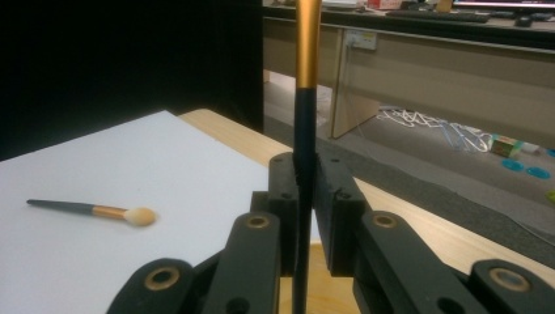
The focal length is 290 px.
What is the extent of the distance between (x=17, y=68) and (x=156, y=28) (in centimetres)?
44.4

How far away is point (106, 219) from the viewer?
357mm

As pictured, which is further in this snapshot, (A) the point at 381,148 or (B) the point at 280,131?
(B) the point at 280,131

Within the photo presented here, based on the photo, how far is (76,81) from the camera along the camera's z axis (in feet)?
2.880

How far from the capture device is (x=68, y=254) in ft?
1.021

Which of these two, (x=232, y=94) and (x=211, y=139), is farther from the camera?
(x=232, y=94)

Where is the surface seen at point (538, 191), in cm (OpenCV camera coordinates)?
(133.4, 17.7, 144.4)

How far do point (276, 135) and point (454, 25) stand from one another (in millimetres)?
1274

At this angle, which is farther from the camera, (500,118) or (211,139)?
(500,118)

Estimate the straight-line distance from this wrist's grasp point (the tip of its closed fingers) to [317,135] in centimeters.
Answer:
186.2

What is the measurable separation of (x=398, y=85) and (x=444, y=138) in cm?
69.2

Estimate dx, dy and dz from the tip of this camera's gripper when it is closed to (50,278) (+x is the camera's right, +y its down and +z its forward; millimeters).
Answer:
(-239, 116, 174)

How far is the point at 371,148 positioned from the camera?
1.805m

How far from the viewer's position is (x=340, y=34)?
154.8cm

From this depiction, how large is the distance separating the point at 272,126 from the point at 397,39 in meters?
0.991

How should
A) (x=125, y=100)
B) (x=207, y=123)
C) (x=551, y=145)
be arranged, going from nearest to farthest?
1. (x=207, y=123)
2. (x=125, y=100)
3. (x=551, y=145)

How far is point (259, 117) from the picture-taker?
1.508 metres

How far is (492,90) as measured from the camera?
123.3 centimetres

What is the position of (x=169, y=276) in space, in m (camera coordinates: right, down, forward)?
(-0.022, 0.024, 0.057)

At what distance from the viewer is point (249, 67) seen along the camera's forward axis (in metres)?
1.372

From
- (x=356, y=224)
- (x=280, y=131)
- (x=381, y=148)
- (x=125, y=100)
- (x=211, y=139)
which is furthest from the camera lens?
(x=280, y=131)

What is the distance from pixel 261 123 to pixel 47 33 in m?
0.943

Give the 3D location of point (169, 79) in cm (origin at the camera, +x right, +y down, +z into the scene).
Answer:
(-42.7, -30.9, 112.6)

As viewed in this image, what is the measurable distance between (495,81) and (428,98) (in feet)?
0.904

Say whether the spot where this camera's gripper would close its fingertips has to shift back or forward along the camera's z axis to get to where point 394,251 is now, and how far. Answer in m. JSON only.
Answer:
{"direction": "back", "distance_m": 0.054}

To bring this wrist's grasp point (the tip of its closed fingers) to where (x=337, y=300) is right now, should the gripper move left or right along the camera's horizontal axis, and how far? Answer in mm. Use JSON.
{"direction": "right", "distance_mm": 37}

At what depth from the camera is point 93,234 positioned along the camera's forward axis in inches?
13.19
